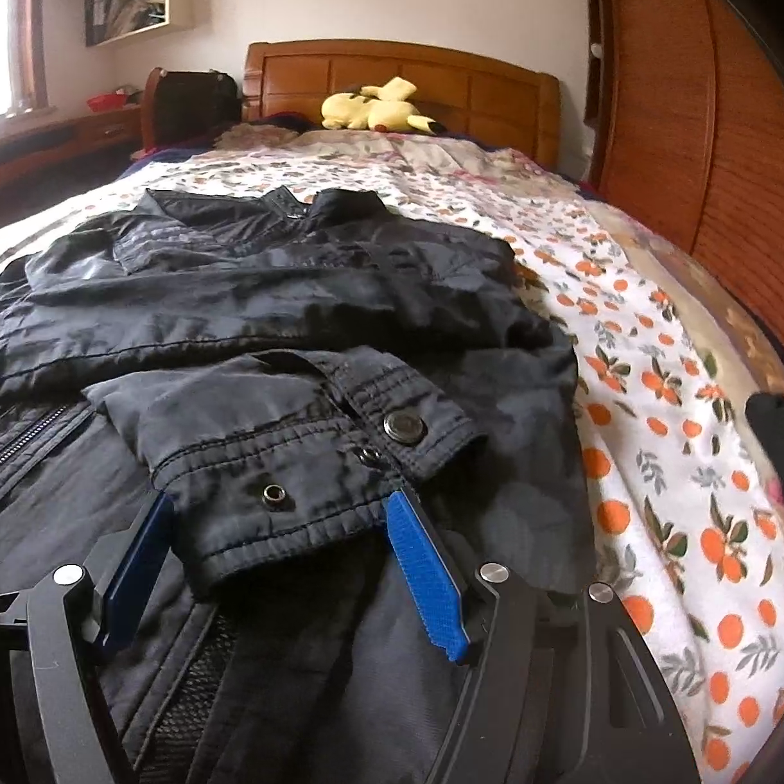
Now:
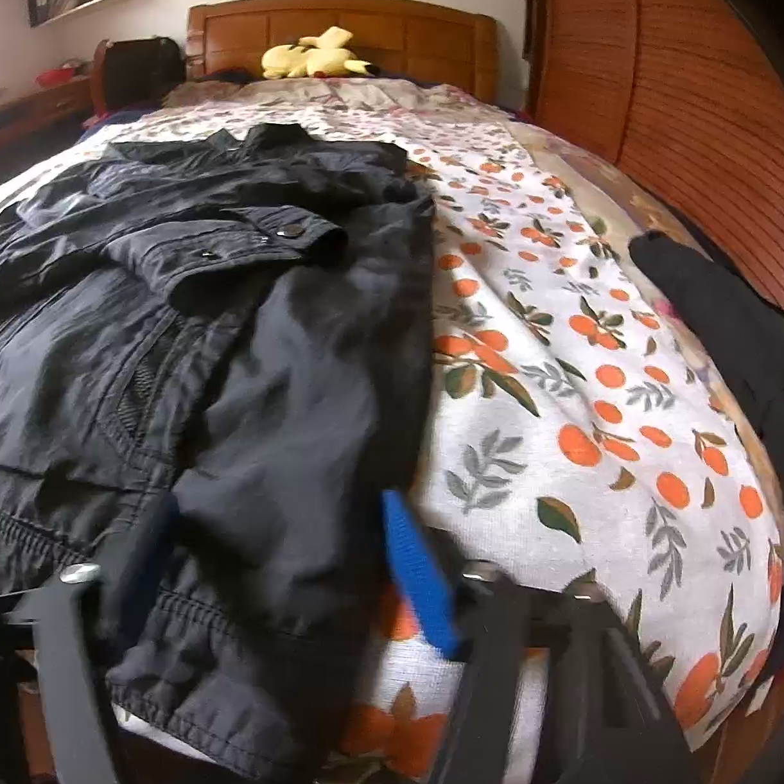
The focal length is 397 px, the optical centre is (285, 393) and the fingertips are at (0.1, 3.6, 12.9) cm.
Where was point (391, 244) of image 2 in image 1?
[540, 451]
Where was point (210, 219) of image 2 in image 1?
[272, 373]
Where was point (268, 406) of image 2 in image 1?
out of view
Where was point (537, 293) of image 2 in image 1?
[670, 495]
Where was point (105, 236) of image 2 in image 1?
[119, 345]
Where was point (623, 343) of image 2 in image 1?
[745, 569]
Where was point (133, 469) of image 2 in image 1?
out of view
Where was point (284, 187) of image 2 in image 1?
[376, 314]
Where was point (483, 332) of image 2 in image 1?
[630, 600]
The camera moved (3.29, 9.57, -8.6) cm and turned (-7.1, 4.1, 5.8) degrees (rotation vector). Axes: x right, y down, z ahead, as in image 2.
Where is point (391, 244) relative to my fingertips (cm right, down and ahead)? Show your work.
Match in image 1: (540, 451)
Lens distortion: too large to triangulate
Depth ≈ 24.4 cm
Right of the camera ≈ 7.0 cm
Down from the camera ≈ -9.9 cm
From the fingertips = (right, down, depth) - fingertips = (7.0, -9.9, 24.4) - (0.1, 3.6, 12.9) = (6.9, -13.5, 11.5) cm
If I closed now, would that point be between the fingertips? no
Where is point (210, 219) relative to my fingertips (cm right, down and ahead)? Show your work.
Match in image 1: (272, 373)
Lens distortion: too large to triangulate
Depth ≈ 25.7 cm
Right of the camera ≈ -5.3 cm
Down from the camera ≈ -12.2 cm
From the fingertips = (right, down, depth) - fingertips = (-5.3, -12.2, 25.7) - (0.1, 3.6, 12.9) = (-5.4, -15.8, 12.8) cm
If I closed now, would that point be between the fingertips? no
